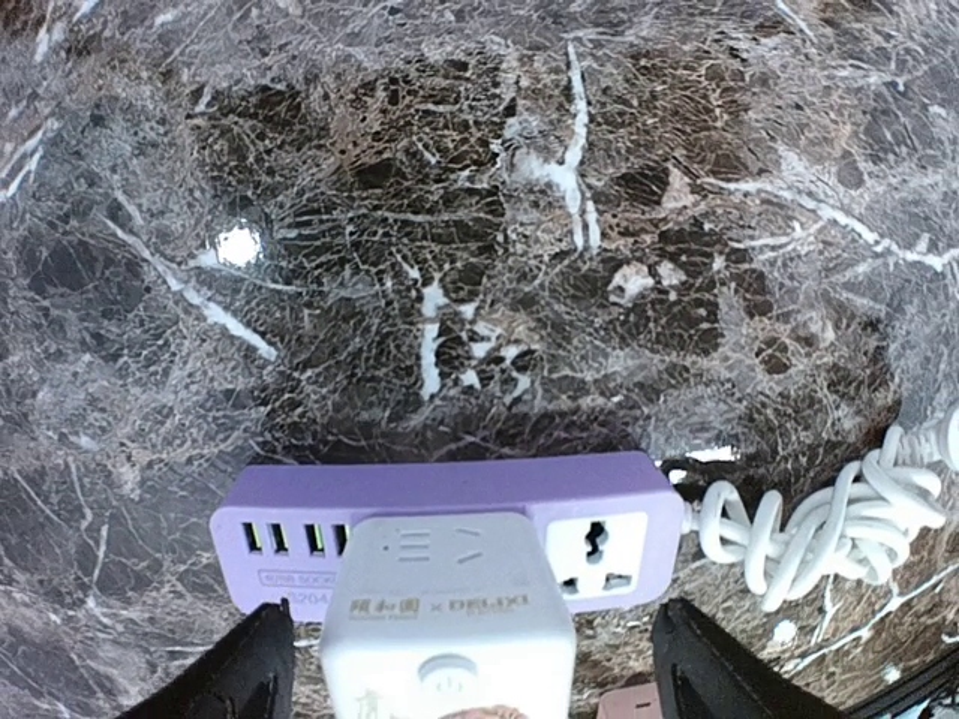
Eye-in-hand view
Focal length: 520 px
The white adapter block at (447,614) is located 1.1 cm from the end effector's fingertips.
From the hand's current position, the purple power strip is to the left.
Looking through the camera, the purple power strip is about 15.2 cm away.
